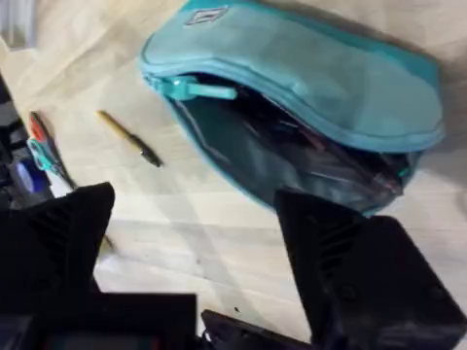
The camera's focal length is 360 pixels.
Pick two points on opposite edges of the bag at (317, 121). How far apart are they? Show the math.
Actual size ≈ 19.9 cm
Opposite edges: (141, 62), (418, 155)
Apparent size = √((418 − 141)² + (155 − 62)²) = 292 px
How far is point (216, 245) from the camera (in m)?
0.47
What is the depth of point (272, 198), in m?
0.24
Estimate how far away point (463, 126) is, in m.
0.22
